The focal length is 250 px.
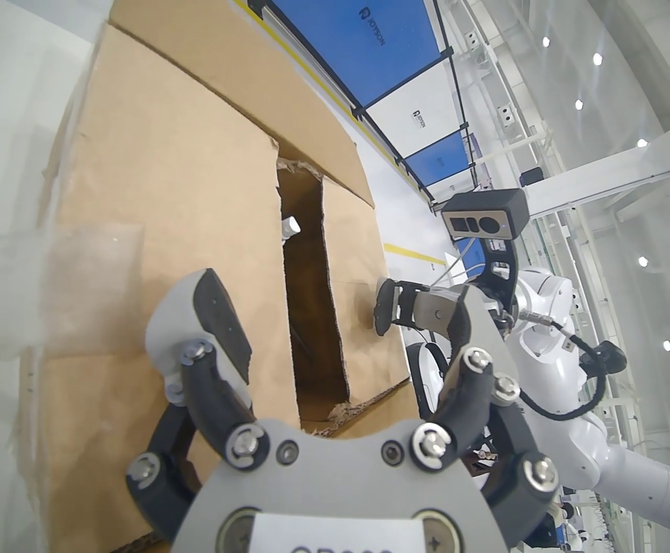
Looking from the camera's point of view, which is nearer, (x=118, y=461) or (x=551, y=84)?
(x=118, y=461)

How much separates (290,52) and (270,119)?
2.401 m

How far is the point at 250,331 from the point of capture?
0.141 m

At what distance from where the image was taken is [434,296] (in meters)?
0.245

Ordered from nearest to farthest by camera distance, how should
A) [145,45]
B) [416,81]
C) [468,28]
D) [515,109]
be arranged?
[145,45] < [416,81] < [468,28] < [515,109]

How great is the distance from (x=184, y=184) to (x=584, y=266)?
7.450 metres

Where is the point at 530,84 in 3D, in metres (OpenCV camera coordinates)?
(3.971, -4.011, 4.794)

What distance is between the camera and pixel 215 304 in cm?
10.2

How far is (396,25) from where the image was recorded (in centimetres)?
196.8

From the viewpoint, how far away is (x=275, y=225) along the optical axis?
0.588 ft

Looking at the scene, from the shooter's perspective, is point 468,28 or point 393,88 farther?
point 468,28

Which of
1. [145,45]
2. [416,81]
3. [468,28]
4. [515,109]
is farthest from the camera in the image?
[515,109]

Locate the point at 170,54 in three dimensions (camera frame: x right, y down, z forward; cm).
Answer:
(-9.9, -13.0, 13.5)

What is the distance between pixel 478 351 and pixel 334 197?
0.742ft

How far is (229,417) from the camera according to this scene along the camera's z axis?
2.61 inches

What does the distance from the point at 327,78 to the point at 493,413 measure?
9.856 feet

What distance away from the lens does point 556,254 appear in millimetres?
5616

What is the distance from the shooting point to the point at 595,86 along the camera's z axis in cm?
393.4

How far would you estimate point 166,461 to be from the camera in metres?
0.066

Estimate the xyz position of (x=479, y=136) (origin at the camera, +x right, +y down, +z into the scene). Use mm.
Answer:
(2996, -2988, 5187)

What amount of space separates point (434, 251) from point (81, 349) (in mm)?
4910

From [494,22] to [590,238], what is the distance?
4820 millimetres

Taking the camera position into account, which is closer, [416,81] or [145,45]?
[145,45]
